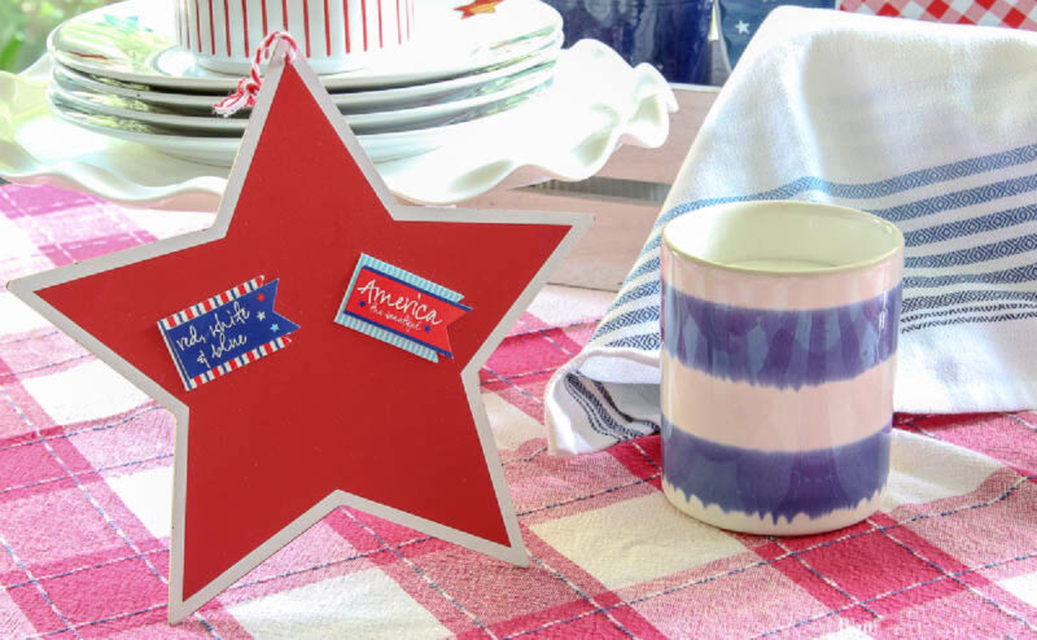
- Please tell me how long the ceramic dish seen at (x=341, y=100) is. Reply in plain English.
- Maybe 0.183 meters.
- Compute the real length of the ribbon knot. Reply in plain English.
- I'd put the ribbon knot at 0.036 meters.
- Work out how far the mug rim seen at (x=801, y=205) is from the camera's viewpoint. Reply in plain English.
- 0.740 meters.
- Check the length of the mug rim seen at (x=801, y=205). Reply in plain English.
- Roughly 0.089 meters.
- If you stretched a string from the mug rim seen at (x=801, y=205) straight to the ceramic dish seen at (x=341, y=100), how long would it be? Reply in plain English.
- They're about 0.181 meters apart.
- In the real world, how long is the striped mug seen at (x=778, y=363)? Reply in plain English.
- Estimated 0.121 meters.
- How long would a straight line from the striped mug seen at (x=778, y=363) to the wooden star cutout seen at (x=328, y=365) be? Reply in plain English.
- That's roughly 0.161 meters.
